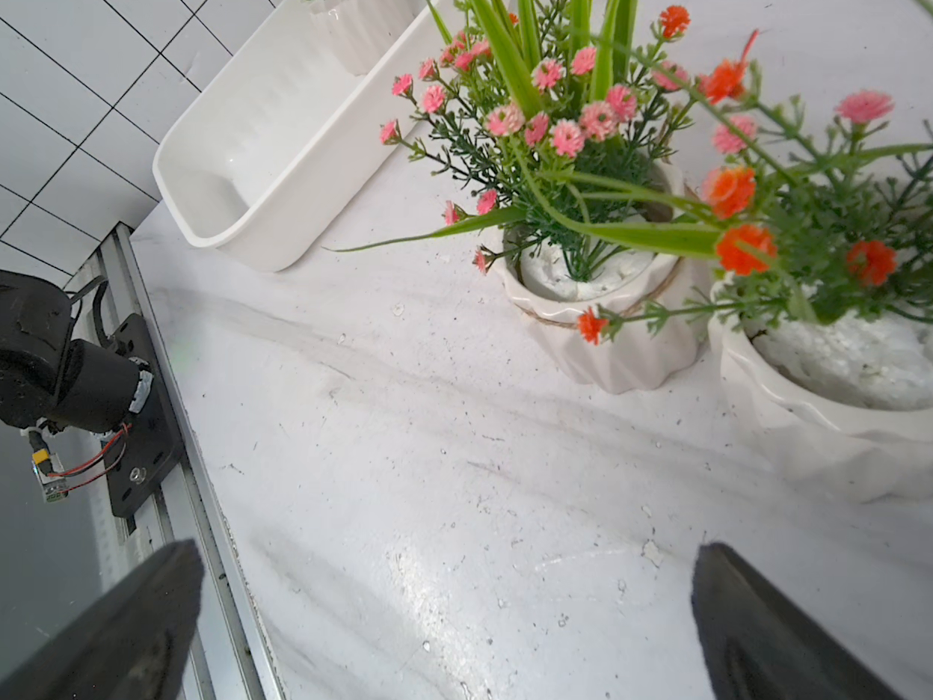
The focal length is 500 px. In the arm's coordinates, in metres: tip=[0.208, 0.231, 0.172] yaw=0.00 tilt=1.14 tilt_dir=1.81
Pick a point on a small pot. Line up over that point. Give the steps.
Small pot: at (855, 453)
Going straight down, the gripper lands at: (615, 625)
Gap right in the picture ≈ 0.090 m
Gap up in the picture ≈ 0.035 m
Picture right, in the arm's axes = (cos(yaw), sin(yaw)) = (cos(0.00), sin(0.00)) = (1.000, 0.000)
Picture up, in the arm's axes = (-sin(yaw), cos(yaw)) = (0.000, 1.000)
Move = gap right × picture right + gap up × picture up = 0.090 × (1.000, 0.000) + 0.035 × (0.000, 1.000) = (0.090, 0.035) m
Target = tip + move = (0.208, 0.231) + (0.090, 0.035) = (0.298, 0.266) m
Length of the move = √(0.090² + 0.035²) = 0.097 m
Already lined up (within 0.02 m)? 0.097 ≥ 0.02, so no
